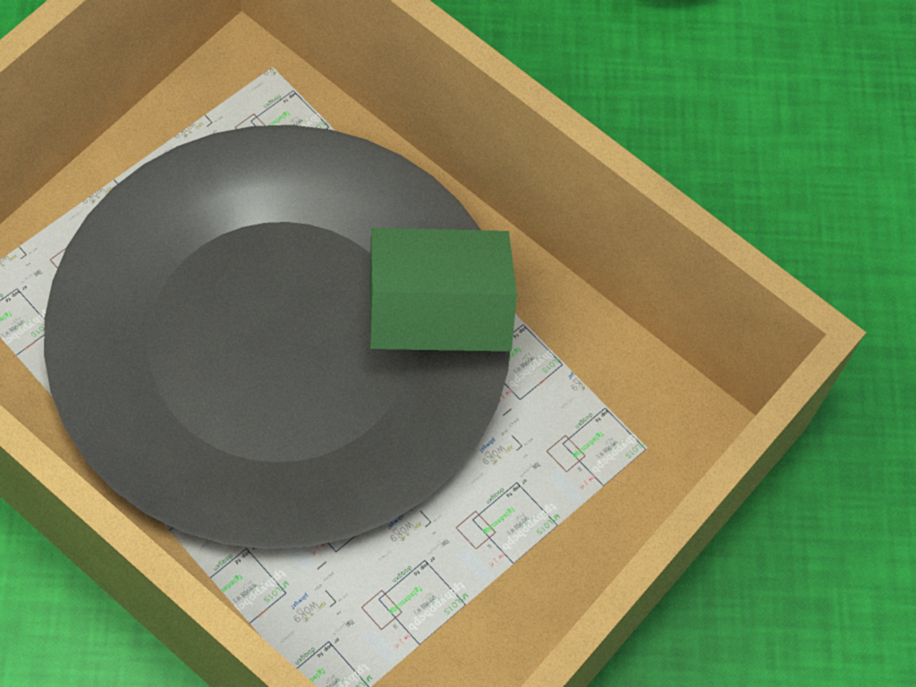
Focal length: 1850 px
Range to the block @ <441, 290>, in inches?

34.9 inches.

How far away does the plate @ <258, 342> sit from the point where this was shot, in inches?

37.3 inches.

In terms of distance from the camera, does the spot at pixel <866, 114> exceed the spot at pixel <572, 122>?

Yep.

